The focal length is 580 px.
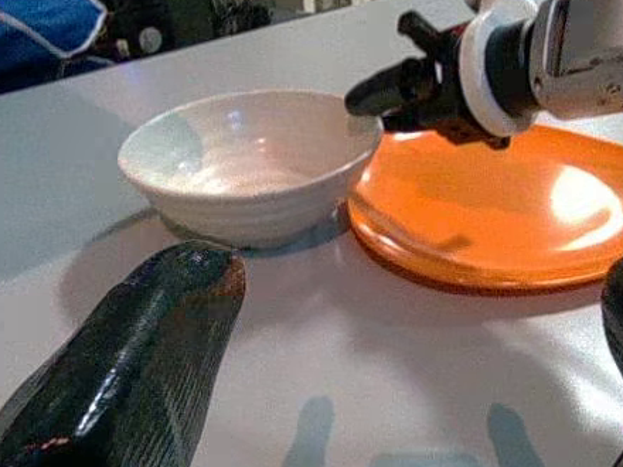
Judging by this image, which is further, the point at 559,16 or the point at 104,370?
the point at 559,16

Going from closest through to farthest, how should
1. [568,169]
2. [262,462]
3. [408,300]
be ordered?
[262,462] < [408,300] < [568,169]

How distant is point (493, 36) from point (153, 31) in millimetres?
960

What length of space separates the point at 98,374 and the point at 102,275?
11.89 inches

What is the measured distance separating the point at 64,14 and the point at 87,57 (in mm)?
62

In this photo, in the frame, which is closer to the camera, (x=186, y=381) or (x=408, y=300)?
(x=186, y=381)

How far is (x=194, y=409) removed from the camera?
0.084 meters

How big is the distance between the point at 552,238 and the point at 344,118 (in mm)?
162

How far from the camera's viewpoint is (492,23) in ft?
0.950

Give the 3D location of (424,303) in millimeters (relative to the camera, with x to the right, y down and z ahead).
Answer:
(58, 36, 295)

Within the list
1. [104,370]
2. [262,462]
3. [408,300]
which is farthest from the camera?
[408,300]

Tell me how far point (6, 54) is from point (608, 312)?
2.835 feet

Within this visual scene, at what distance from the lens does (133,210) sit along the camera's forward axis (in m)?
0.411

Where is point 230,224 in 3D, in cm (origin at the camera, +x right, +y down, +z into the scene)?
(-4.4, -0.5, 32.4)

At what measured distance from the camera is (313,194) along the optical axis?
1.035 ft

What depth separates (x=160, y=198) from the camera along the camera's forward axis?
322mm

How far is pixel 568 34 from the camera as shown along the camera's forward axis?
0.251m

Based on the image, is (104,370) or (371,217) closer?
(104,370)

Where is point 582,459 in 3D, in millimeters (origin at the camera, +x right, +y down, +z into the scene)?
(102, 85, 209)

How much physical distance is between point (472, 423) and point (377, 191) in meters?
0.177

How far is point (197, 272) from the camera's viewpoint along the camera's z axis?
8.6cm

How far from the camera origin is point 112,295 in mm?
78

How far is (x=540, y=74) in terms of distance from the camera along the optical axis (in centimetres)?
26.4
